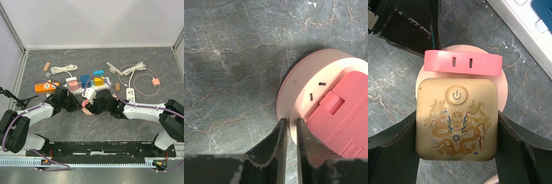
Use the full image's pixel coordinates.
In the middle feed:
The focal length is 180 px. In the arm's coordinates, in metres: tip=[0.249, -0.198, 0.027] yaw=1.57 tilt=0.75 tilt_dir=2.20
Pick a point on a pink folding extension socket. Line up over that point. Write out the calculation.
Pink folding extension socket: at (359, 111)
Going straight down, the gripper lands at: (274, 110)
Gap right in the picture ≈ 0.036 m
Gap up in the picture ≈ 0.016 m
Picture right, in the arm's axes = (cos(yaw), sin(yaw)) = (cos(1.57), sin(1.57)) = (0.001, 1.000)
Picture up, in the arm's axes = (-sin(yaw), cos(yaw)) = (-1.000, 0.001)
Move = gap right · picture right + gap up · picture up = 0.036 · (0.001, 1.000) + 0.016 · (-1.000, 0.001) = (-0.016, 0.036) m
New position = tip + move = (0.249, -0.198) + (-0.016, 0.036) = (0.233, -0.162) m
Length of the move = √((-0.016)² + 0.036²) = 0.039 m
Lined up already (within 0.02 m)? 0.039 ≥ 0.02, so no
